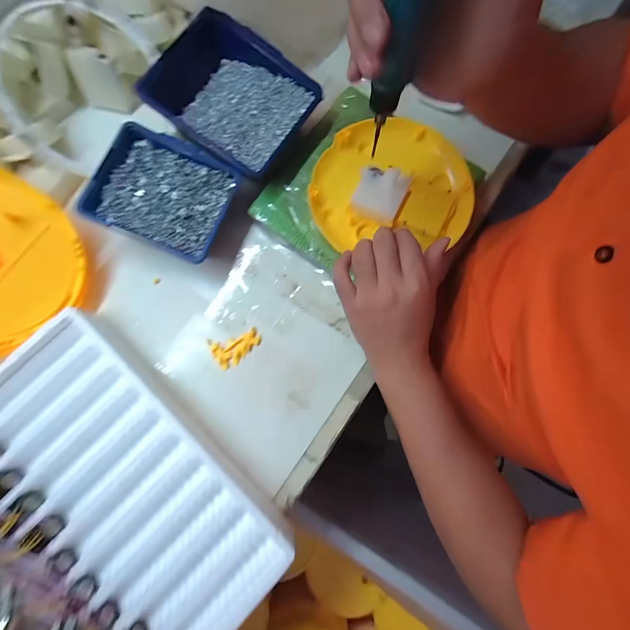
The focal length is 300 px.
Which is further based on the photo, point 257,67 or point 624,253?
point 257,67

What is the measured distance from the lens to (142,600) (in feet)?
0.94

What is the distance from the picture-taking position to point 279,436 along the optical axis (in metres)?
0.34

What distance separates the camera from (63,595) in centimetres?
28.1

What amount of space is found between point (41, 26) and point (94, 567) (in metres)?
0.57

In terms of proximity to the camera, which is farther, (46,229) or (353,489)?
(353,489)

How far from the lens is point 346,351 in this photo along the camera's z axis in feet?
1.16

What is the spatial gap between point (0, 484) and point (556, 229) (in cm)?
57.3

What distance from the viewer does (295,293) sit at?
14.36 inches

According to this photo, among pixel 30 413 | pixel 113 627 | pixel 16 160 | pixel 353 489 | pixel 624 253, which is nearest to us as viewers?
pixel 624 253

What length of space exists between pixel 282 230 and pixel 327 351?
0.516 feet

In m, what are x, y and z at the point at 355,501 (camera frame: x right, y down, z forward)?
(0.065, 0.301, 0.486)

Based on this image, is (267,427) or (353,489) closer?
(267,427)

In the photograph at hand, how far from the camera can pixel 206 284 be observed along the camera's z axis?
0.38 m

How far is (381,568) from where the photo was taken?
1.454 ft

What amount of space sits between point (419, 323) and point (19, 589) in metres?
0.44

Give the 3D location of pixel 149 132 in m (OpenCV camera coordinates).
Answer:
(-0.187, -0.206, 0.339)

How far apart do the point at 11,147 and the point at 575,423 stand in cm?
59.6

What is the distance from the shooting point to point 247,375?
1.134 feet

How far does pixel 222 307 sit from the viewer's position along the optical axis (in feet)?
1.21

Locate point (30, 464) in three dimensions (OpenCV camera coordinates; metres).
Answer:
(-0.296, 0.155, 0.312)

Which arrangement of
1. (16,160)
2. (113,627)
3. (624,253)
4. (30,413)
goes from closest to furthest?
1. (624,253)
2. (113,627)
3. (30,413)
4. (16,160)

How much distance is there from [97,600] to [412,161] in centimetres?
57.0
